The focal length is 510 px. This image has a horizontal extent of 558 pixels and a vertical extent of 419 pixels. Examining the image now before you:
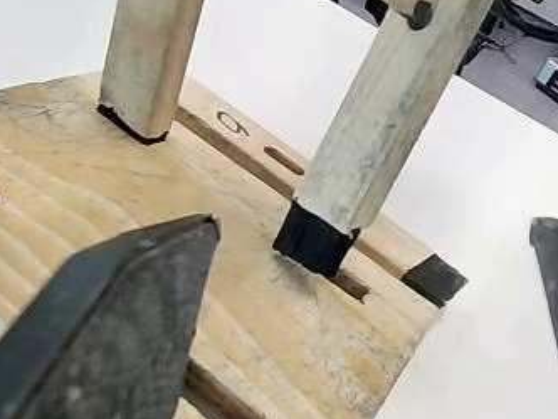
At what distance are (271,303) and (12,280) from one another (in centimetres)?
9.4

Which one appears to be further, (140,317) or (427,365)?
(427,365)

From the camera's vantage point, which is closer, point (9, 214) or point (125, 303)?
point (125, 303)

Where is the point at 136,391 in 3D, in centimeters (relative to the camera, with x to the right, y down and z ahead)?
(-1.9, 2.4, 7.5)

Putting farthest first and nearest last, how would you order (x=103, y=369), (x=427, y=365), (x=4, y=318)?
(x=427, y=365) → (x=4, y=318) → (x=103, y=369)

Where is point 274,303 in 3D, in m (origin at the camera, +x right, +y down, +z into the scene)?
(-0.001, 0.040, 0.224)

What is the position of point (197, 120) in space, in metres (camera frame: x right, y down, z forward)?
(-0.047, -0.053, 0.307)

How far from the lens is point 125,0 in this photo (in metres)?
0.249

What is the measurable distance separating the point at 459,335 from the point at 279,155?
0.148m

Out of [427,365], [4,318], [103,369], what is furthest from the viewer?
[427,365]

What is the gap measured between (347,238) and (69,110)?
0.157 m

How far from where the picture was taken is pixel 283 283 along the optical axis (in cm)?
23.5

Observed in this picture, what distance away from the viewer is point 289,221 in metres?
0.242

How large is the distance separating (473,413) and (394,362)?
60 mm

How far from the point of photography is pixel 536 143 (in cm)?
53.6

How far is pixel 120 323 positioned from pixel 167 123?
0.721 feet

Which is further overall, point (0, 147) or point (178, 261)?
point (0, 147)

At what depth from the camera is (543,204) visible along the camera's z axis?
0.436 meters

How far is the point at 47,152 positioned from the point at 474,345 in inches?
9.40

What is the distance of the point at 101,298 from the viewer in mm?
67

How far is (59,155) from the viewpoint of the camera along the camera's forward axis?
25.0 cm

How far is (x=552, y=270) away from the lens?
0.081m

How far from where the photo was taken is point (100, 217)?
230 millimetres
